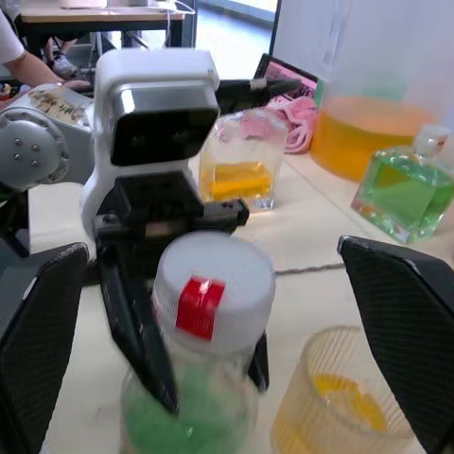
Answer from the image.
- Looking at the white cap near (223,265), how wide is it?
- around 3.8 cm
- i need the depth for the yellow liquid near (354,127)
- around 51.1 cm
